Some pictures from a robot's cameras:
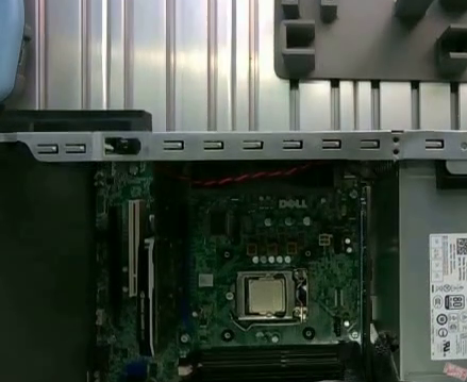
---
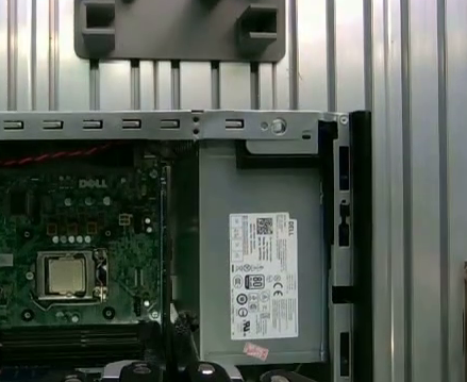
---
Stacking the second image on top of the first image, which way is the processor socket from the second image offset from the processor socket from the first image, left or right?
Left.
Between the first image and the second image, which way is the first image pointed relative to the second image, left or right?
Left.
